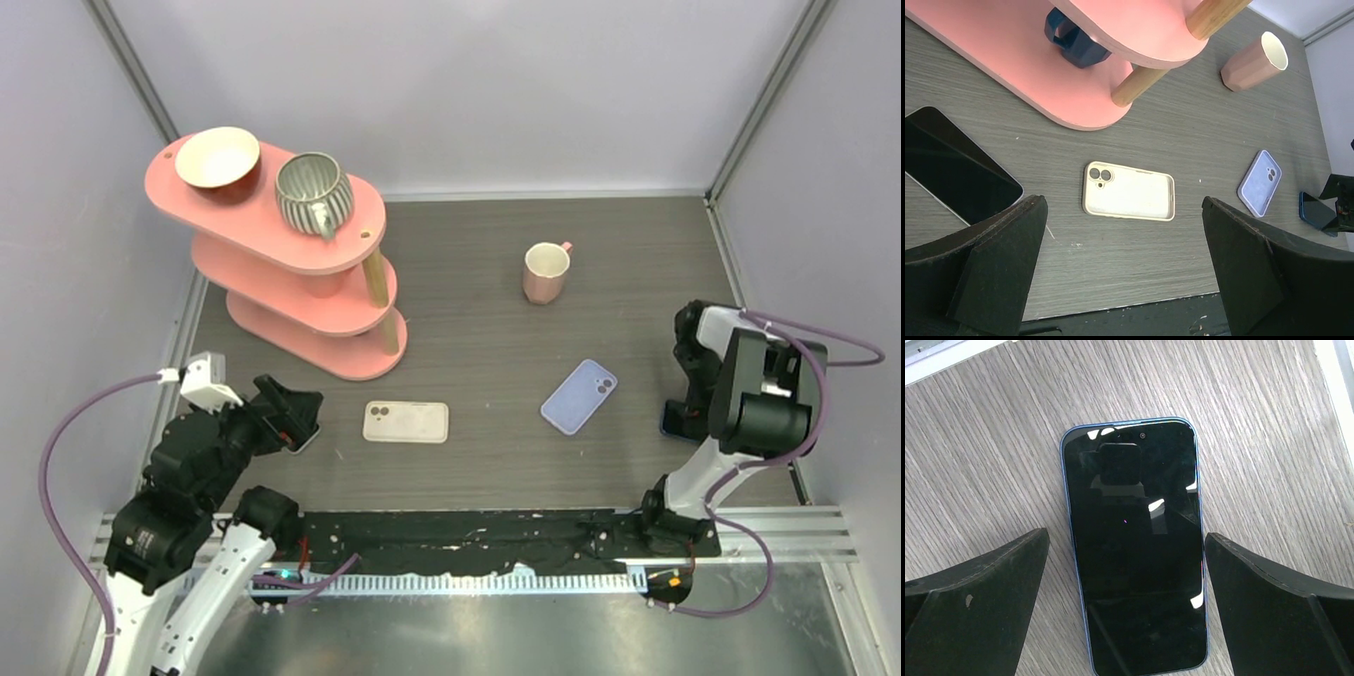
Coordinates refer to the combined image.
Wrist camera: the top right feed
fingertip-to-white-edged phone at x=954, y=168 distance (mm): 249
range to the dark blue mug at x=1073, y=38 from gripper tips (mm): 262
